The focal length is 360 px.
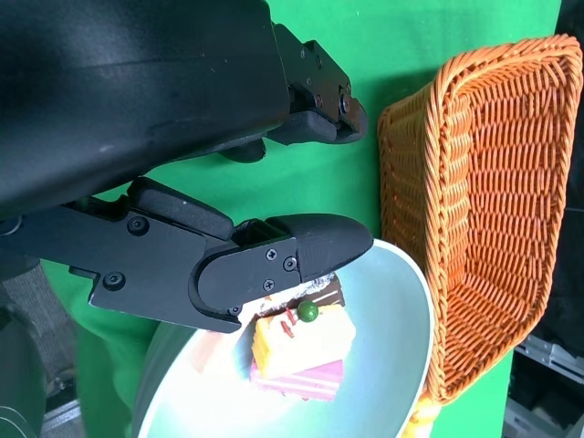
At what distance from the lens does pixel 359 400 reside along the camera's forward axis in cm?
25.7

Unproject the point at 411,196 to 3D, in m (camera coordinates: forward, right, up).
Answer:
(0.272, 0.085, 0.018)

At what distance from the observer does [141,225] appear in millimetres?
86

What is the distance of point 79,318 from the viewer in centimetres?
20.7

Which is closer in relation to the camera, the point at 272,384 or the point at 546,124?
the point at 272,384

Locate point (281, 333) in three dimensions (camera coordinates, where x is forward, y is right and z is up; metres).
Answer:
(0.224, -0.011, -0.071)

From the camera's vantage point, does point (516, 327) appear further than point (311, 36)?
Yes

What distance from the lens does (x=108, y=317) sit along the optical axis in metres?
0.214

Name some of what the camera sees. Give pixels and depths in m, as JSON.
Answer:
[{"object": "basket", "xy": [483, 202], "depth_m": 0.379}, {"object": "bowl", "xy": [393, 366], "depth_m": 0.249}]

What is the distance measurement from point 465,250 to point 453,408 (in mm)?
262

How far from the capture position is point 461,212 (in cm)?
38.2

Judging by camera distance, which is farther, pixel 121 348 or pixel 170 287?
pixel 121 348

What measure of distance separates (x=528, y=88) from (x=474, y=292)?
0.725ft

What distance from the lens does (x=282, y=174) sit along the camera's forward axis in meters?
0.261

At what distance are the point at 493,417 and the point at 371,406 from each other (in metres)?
0.493

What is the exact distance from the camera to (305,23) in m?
0.243

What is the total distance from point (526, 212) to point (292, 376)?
0.935ft

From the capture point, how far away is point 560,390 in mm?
1216
